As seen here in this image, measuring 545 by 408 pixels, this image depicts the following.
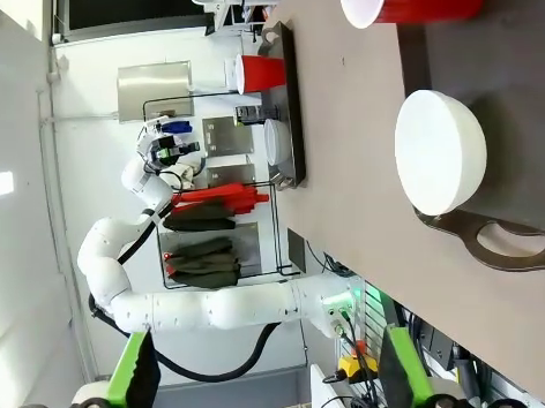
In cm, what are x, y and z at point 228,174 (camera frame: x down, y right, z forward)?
(-31.1, -46.7, 438.9)

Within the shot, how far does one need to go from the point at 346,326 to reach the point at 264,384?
4148mm

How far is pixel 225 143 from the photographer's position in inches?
168.29

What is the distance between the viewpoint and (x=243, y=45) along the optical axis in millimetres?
4054

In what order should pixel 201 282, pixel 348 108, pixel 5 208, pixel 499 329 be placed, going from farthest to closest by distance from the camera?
1. pixel 201 282
2. pixel 5 208
3. pixel 348 108
4. pixel 499 329

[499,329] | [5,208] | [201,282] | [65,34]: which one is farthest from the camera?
[201,282]

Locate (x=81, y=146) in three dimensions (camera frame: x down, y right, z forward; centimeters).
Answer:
(-59.2, -192.6, 391.7)

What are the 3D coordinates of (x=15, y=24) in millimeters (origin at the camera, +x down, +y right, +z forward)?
(-1617, -2251, 2985)

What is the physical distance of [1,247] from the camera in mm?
2660

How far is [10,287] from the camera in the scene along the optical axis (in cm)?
271.0

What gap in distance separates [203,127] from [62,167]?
1.52 m

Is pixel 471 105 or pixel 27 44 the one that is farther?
pixel 27 44

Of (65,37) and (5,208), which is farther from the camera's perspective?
(65,37)

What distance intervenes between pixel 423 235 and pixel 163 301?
76.3 centimetres

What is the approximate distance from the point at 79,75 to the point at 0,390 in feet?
9.72

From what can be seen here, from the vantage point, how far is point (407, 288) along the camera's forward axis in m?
0.53

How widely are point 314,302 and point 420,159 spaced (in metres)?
0.79

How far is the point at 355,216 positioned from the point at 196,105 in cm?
366.6

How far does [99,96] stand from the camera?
3.84 meters

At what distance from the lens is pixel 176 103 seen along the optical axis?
404.9 centimetres

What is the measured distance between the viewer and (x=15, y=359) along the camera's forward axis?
8.346 ft

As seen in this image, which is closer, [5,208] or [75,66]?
[5,208]

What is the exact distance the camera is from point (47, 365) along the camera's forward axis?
3.05 m
